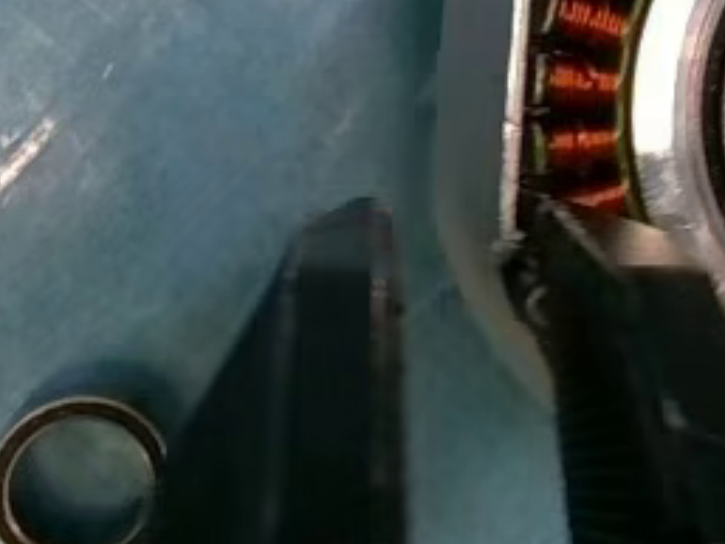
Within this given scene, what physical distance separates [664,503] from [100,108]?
0.077 m

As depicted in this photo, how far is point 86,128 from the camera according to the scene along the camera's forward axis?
0.394ft

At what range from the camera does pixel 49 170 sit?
0.394 ft

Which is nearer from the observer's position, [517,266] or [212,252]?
[517,266]

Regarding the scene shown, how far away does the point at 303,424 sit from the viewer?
71mm

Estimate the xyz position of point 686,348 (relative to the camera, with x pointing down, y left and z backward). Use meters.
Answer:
(0.005, -0.022, -0.077)

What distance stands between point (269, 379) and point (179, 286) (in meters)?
0.053

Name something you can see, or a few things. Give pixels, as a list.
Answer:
- small metal ring [71, 489]

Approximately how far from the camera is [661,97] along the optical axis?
0.337 feet

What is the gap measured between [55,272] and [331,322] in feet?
0.172

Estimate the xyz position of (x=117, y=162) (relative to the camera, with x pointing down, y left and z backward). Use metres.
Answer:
(-0.012, 0.027, -0.122)

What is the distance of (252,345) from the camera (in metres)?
0.080

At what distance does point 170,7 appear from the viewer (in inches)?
4.72

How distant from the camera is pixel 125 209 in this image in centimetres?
12.3

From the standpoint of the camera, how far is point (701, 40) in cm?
10.3

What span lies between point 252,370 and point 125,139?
2.08 inches
